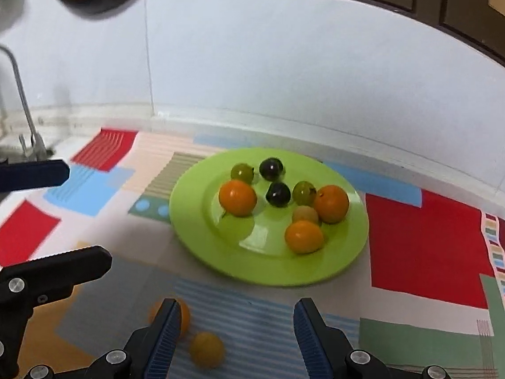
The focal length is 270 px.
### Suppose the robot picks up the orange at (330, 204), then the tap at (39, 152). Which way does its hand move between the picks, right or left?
left

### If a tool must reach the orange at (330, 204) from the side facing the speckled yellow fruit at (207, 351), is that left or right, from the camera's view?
left

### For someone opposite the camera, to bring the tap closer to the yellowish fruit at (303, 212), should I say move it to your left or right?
left

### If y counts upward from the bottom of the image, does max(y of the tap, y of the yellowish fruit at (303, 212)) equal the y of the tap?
yes

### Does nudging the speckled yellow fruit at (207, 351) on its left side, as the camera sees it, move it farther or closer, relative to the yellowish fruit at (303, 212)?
closer

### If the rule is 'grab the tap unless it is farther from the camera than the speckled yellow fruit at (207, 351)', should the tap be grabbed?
no

